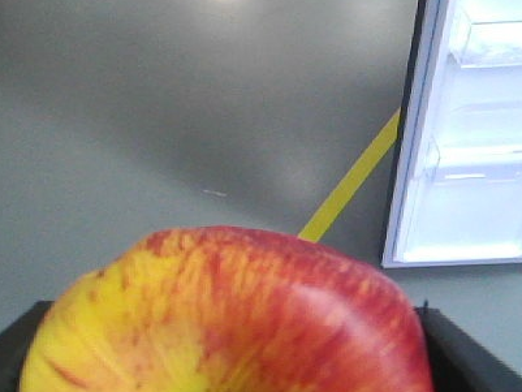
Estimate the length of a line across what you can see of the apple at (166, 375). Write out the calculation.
True size ≈ 5.9 cm
Opposite edges: (21, 375), (430, 375)
Size in pixels = 430 − 21 = 409 px
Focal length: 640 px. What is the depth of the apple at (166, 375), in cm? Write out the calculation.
Depth = focal length × true size / size in pixels = 640 × 5.9 / 409 = 9.2 cm
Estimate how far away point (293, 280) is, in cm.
9.5
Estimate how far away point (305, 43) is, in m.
2.303
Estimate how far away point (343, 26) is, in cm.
236.0
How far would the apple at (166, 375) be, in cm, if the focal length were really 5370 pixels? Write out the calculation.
Depth = focal length × true size / size in pixels = 5370 × 5.9 / 409 = 77.5 cm
